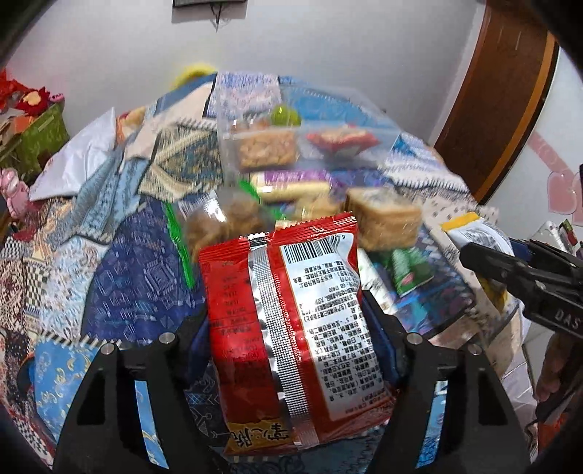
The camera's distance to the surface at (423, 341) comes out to 6.9 cm.
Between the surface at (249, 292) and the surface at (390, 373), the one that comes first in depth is the surface at (390, 373).
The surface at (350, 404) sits 6.7 cm from the camera.
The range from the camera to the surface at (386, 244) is 18.3 cm.
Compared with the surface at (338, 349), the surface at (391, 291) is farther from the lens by 10.2 cm.
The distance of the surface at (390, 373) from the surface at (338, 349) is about 2.3 cm.
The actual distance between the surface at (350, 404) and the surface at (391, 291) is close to 13.2 cm.
